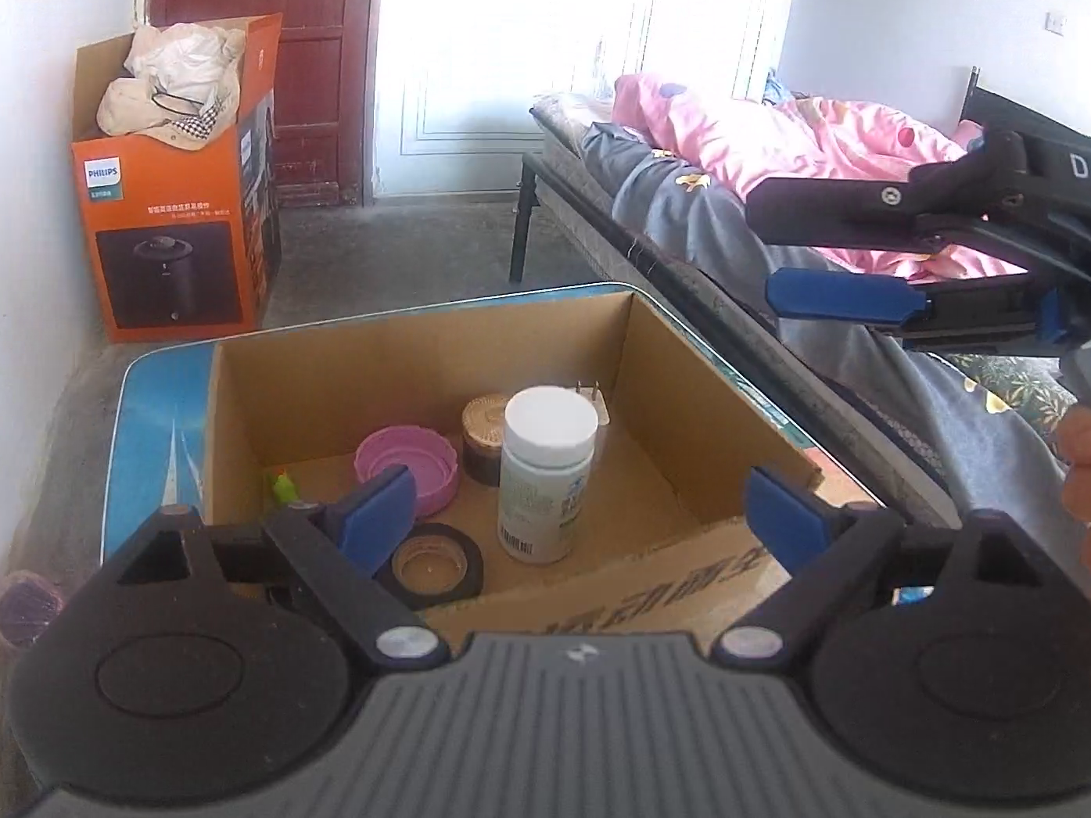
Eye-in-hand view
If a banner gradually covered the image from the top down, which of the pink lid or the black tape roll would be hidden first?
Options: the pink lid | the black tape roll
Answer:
the pink lid
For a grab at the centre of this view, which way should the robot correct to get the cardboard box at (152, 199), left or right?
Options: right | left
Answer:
left
